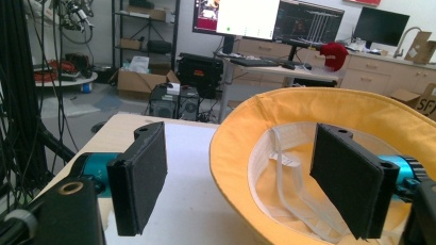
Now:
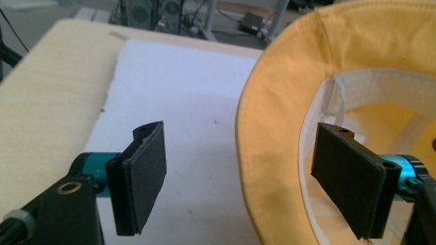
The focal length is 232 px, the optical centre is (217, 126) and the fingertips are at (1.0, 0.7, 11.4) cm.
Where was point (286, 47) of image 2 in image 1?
[241, 113]
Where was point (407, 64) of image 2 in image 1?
[311, 118]
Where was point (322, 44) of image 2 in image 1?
[262, 110]
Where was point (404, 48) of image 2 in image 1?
[307, 110]
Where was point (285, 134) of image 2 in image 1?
[239, 152]
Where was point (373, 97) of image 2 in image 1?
[303, 139]
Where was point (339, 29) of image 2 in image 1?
[269, 103]
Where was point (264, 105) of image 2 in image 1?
[227, 138]
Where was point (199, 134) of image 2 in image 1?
[199, 171]
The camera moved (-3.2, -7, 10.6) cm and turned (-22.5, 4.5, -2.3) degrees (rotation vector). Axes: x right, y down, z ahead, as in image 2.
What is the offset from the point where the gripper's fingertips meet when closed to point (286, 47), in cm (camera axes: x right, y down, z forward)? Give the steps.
Same point in image 1: (241, 113)
Lens distortion: small
With the camera's turn undone = (241, 113) rotated by (22.5, -4.5, 2.3) degrees = (227, 15)
Shift in x = 227 - 286 = -59 px
Pixels from centre = 227 - 217 = 10 px
Depth = (focal length * move right - pixels from centre * move ahead) / shift = (232 * (-3.2) - 10 * 10.6) / (-59) = (-742.4 - 106) / (-59) = -848.4 / (-59) = 14.4 cm
Right of the camera = (x - centre x) * depth / focal length = (286 - 217) * 14.4 / 232 = 4.3 cm
Down from the camera = (y - centre y) * depth / focal length = (47 - 126) * 14.4 / 232 = -4.9 cm
Offset = (right, down, depth) - fingertips = (4.3, -4.9, 14.4) - (1.0, 0.7, 11.4) = (3.3, -5.6, 3.0) cm
Between the fingers? no
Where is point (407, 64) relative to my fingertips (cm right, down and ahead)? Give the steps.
Same point in image 1: (311, 118)
Lens distortion: small
With the camera's turn undone = (311, 118) rotated by (22.5, -4.5, 2.3) degrees = (300, 26)
Shift in x = 300 - 407 = -107 px
Pixels from centre = 300 - 217 = 83 px
Depth = (focal length * move right - pixels from centre * move ahead) / shift = (232 * (-3.2) - 83 * 10.6) / (-107) = (-742.4 - 879.8) / (-107) = -1622.2 / (-107) = 15.2 cm
Right of the camera ~ 12.7 cm
Down from the camera ~ -4.1 cm
Offset = (right, down, depth) - fingertips = (12.7, -4.1, 15.2) - (1.0, 0.7, 11.4) = (11.7, -4.8, 3.8) cm
Between the fingers? no
